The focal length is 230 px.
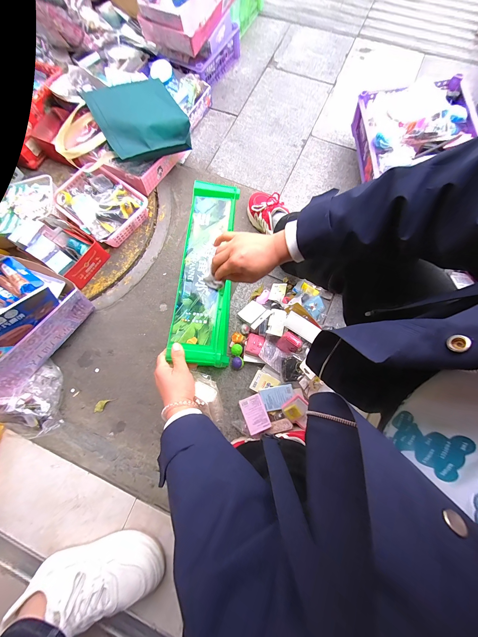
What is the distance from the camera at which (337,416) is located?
0.219 m

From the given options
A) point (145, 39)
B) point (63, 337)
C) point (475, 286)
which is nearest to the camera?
point (475, 286)

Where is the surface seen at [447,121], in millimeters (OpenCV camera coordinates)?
(567, -535, 632)

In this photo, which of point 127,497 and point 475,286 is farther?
point 127,497

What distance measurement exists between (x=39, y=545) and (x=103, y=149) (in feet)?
3.518

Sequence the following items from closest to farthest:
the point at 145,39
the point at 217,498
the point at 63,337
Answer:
the point at 217,498 → the point at 63,337 → the point at 145,39

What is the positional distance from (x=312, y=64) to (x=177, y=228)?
0.907m

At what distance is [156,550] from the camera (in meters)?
0.447

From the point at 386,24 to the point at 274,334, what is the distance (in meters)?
1.385

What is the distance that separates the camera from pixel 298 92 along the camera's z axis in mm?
913

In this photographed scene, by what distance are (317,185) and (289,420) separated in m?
0.776

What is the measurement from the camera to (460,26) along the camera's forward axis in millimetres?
950

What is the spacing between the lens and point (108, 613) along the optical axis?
39.2 cm

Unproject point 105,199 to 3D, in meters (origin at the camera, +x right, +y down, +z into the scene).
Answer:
(-0.428, -0.382, 0.749)

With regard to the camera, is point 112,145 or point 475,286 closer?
point 475,286

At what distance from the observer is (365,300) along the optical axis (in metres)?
0.441

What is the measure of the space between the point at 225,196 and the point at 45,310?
1.708ft

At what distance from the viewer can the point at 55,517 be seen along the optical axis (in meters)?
0.488

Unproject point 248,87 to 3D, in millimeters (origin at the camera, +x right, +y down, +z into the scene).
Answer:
(38, -936, 944)

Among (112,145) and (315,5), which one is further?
(315,5)

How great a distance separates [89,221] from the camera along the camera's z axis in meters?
0.714

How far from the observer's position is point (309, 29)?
1.003 m

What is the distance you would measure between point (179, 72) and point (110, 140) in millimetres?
489
